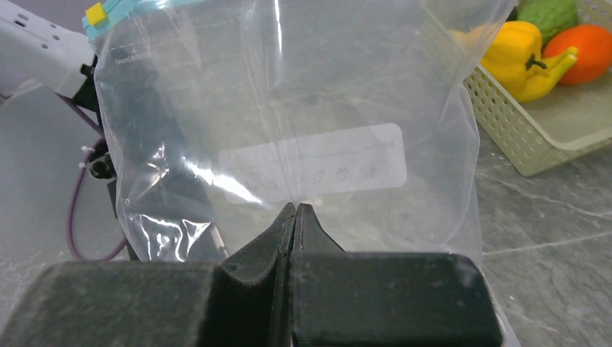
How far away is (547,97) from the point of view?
440 millimetres

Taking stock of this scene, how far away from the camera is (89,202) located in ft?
1.498

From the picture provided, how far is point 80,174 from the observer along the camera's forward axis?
0.479 metres

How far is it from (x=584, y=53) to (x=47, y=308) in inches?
21.20

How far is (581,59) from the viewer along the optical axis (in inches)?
15.39

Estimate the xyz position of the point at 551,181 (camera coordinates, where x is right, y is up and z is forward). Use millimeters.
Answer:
(297, -12, 385)

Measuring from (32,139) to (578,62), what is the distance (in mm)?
838

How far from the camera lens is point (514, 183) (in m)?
0.389

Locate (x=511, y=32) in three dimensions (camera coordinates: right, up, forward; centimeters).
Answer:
(24.1, 16.8, 37.3)

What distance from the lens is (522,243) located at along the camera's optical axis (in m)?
0.354

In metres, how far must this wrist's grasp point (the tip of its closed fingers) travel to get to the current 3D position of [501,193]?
0.337

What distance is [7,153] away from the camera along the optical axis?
0.526 metres

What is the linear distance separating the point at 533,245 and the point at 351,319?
0.412m

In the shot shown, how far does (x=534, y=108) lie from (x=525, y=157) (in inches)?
4.44

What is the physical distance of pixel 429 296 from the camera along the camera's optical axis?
3.2 cm

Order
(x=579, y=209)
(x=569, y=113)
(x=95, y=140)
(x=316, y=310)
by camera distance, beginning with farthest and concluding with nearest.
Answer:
1. (x=95, y=140)
2. (x=569, y=113)
3. (x=579, y=209)
4. (x=316, y=310)

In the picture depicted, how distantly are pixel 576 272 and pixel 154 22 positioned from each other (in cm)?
44.3

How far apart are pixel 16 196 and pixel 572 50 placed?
79.8 centimetres

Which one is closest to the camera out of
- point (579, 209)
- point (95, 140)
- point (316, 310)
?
point (316, 310)

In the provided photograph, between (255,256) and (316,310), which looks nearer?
(316,310)

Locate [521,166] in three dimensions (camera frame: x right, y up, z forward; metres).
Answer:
(0.258, 0.007, 0.382)

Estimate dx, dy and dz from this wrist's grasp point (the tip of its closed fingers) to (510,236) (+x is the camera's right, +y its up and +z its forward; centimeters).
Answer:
(23.6, -5.5, 21.0)

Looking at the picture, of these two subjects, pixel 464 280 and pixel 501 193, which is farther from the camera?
pixel 501 193

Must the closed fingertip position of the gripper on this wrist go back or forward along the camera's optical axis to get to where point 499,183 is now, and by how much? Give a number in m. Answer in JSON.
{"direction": "forward", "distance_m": 0.242}

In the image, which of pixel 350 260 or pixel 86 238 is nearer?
pixel 350 260

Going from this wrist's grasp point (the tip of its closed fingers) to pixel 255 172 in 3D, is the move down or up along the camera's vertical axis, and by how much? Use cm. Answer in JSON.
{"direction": "up", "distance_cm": 1.8}

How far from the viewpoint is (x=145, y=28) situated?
0.150 m
